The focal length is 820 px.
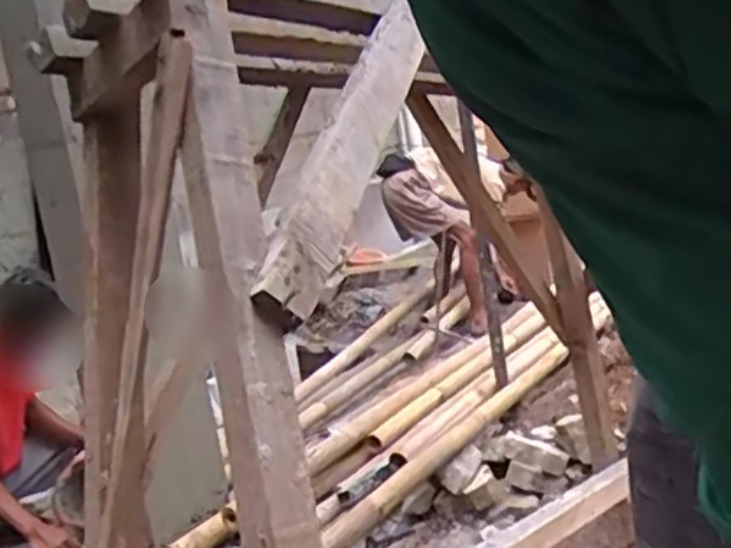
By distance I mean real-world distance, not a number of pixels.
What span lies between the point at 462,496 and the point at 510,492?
0.146 metres

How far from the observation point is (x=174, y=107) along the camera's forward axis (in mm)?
886

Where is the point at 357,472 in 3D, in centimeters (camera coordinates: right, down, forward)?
(-2.5, 63.7, 263.0)

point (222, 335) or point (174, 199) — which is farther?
point (222, 335)

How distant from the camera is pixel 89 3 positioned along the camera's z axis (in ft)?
2.950

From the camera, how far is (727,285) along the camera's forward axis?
0.810 ft

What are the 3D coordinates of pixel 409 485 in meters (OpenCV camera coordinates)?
(0.125, 0.604, 2.334)

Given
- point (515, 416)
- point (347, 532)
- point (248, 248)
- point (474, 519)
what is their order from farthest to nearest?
point (515, 416), point (474, 519), point (347, 532), point (248, 248)

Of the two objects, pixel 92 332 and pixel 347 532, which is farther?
pixel 347 532

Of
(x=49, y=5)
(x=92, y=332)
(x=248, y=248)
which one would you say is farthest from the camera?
(x=49, y=5)

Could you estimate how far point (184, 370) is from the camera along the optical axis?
1.246 m

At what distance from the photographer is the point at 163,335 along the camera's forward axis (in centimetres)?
117.2

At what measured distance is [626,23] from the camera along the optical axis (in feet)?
0.682

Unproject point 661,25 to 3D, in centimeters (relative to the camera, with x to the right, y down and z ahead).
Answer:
(7.5, -6.3, 20.5)

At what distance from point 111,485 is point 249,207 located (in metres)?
0.401

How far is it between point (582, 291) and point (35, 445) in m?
1.857

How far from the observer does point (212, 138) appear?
0.873m

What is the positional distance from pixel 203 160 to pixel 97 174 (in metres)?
0.256

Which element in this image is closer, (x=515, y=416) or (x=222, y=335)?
(x=222, y=335)

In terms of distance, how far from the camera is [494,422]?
2.648 metres

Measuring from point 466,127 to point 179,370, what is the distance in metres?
1.581

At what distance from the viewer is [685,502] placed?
504 mm

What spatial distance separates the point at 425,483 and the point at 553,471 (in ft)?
1.235
